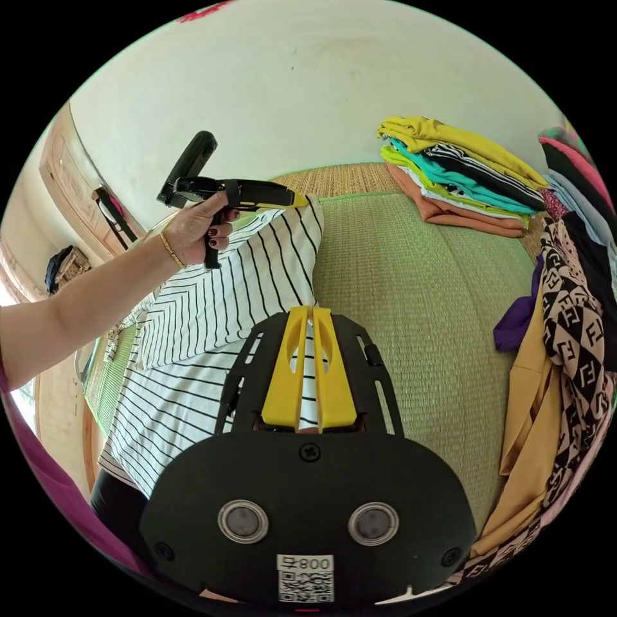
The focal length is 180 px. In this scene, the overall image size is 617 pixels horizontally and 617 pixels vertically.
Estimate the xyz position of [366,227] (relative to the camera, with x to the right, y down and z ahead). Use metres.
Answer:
(0.108, -0.158, 0.304)

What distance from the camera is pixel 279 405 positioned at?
63 mm

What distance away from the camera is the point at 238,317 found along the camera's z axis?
0.26 meters

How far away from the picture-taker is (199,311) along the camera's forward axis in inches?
11.82

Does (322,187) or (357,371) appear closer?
(357,371)

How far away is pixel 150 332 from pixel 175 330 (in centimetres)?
14.4

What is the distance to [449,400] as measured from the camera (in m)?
0.14

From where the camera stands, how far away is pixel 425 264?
0.23 metres

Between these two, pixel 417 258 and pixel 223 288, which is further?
pixel 223 288

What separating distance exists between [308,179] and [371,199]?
255mm

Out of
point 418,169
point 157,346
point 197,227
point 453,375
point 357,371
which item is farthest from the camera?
point 157,346

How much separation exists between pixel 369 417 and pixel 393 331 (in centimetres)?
16.0

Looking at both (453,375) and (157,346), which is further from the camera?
(157,346)

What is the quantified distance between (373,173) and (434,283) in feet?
1.41

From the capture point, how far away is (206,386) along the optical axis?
223 millimetres

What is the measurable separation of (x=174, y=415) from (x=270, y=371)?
0.28m

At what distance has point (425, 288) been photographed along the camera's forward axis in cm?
21.0

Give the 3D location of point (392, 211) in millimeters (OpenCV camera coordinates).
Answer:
(171, -204, 308)

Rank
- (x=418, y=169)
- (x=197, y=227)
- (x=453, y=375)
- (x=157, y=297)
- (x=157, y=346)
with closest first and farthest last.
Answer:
1. (x=453, y=375)
2. (x=197, y=227)
3. (x=418, y=169)
4. (x=157, y=346)
5. (x=157, y=297)

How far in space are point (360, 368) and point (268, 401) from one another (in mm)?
42

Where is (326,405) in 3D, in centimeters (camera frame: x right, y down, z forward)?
(0.7, 3.6, 6.3)

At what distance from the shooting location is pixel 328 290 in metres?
0.26

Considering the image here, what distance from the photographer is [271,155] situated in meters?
0.50
